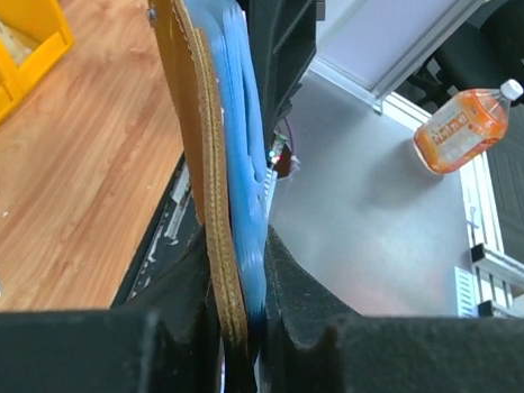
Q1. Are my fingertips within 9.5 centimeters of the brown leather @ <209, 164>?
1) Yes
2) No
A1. 1)

